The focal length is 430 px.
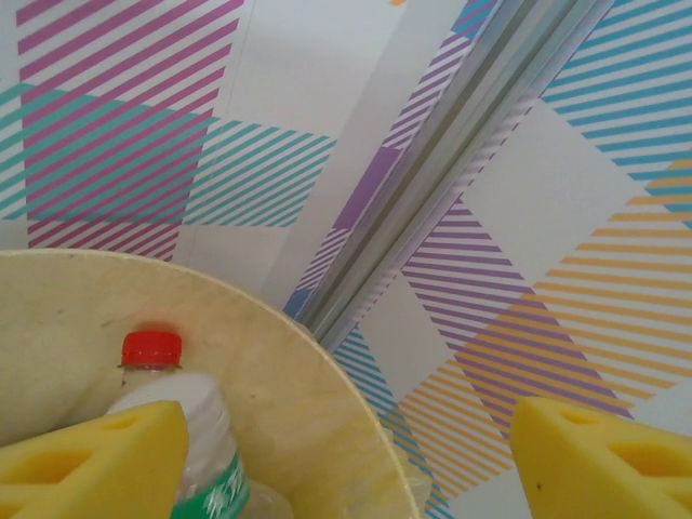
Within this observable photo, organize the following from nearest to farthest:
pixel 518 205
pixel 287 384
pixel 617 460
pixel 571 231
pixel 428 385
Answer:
1. pixel 617 460
2. pixel 287 384
3. pixel 571 231
4. pixel 518 205
5. pixel 428 385

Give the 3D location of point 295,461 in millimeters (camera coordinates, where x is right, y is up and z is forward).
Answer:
(-27, -120, 254)

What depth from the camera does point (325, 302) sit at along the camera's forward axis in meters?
0.425

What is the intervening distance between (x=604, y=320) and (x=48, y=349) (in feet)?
1.030

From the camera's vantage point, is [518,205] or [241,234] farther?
[241,234]

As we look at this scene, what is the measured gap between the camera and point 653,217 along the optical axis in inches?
8.95

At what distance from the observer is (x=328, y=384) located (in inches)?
8.70

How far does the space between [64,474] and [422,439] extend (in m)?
0.340

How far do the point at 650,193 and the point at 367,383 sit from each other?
29.4 centimetres

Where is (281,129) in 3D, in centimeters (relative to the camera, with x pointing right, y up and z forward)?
(-3.7, 8.3, 26.6)

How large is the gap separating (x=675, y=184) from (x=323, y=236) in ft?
0.800

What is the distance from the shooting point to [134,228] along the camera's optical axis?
0.280m

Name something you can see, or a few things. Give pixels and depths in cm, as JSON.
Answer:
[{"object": "red-capped bottle", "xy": [151, 349], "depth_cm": 22.8}]

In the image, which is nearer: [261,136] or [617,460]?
[617,460]

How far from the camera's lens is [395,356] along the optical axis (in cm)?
39.3

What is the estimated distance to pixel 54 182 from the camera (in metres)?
0.232

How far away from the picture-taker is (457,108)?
288mm

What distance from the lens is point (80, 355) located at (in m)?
0.240
